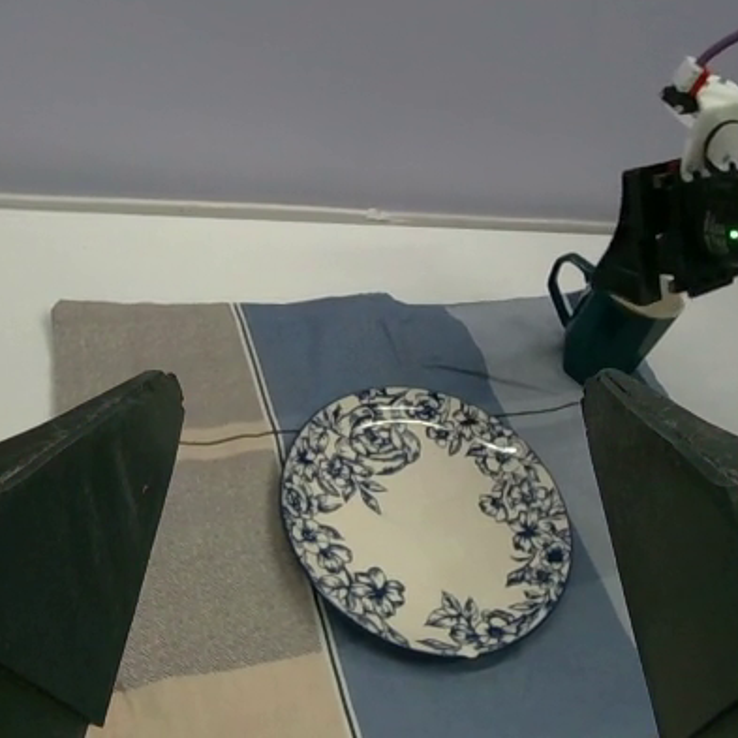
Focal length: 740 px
### Check this for me: is the plate at (429, 526) wider than 41 cm? True or false?
false

### The placemat at (237, 652) stays where it is. Does the green mug need to be moved left or right to reach it?
left

### Moving the plate at (429, 526) horizontally to reach the placemat at (237, 652): right or left?
left

### In comparison to the placemat at (237, 652), how is the green mug placed relative to the camera: farther or closer?
farther

### Which vertical direction in the frame gets the placemat at (237, 652) over to the green mug?
up

### In the image, should the plate at (429, 526) move up or down to reach the green mug?
up

